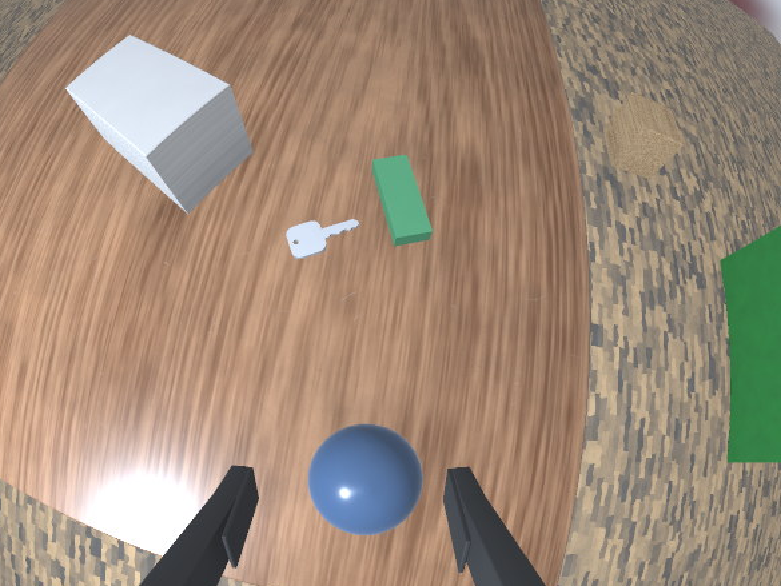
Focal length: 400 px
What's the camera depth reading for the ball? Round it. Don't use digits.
nineteen centimetres
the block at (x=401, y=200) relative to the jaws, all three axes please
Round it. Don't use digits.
three centimetres right, nine centimetres up and nineteen centimetres forward
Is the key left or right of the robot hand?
left
